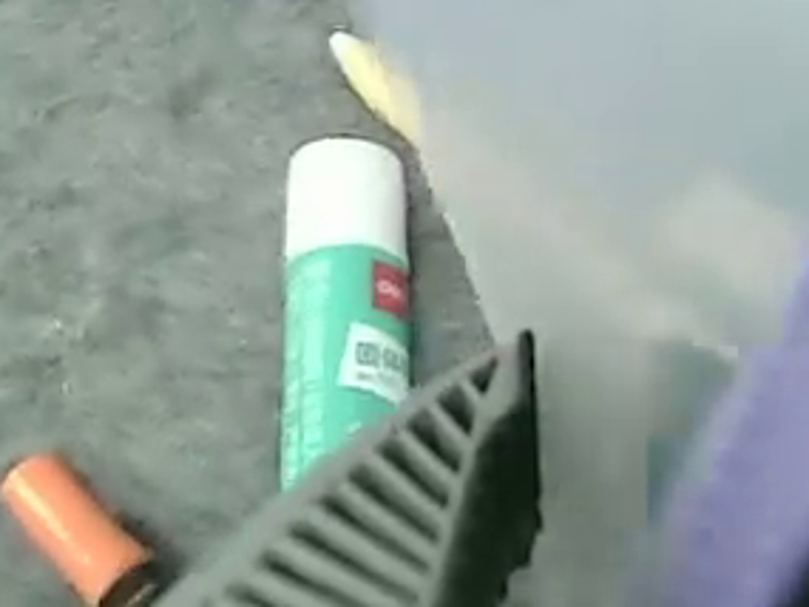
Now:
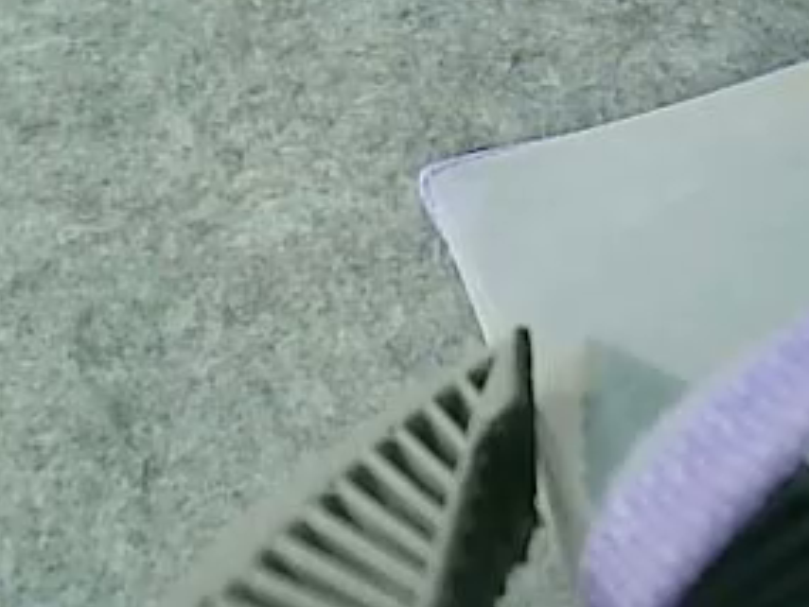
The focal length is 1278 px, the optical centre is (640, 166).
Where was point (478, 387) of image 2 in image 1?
on the gripper
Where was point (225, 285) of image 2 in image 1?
out of view
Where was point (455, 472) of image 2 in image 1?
on the gripper
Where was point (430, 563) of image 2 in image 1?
on the gripper
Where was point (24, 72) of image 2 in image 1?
out of view
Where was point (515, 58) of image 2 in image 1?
out of view
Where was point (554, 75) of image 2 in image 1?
out of view
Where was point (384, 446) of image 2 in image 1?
on the gripper
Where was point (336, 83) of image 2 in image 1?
out of view
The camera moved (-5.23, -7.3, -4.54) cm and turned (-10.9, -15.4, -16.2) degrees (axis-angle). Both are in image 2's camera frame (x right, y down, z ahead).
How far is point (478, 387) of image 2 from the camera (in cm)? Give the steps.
In image 1: it moves with the camera, so can't triangulate
Depth ≈ 12.1 cm
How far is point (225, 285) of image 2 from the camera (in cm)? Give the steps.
In image 1: out of view, so can't triangulate
Depth ≈ 28.5 cm
